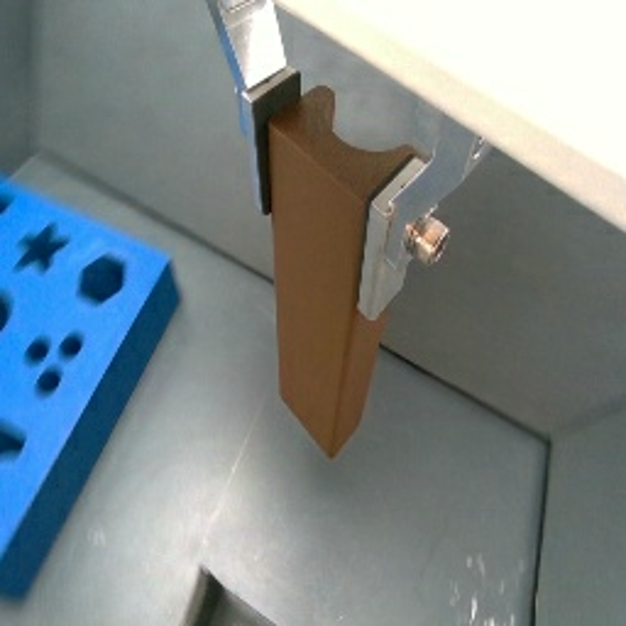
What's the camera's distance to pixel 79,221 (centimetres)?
about 37.4 centimetres
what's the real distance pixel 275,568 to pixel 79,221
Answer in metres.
about 0.305 metres
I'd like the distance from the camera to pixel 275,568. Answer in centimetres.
about 29.9 centimetres
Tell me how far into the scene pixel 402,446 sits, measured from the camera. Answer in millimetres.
about 345 millimetres
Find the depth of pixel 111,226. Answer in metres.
about 0.439 metres
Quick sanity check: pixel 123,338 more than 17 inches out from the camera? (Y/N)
N
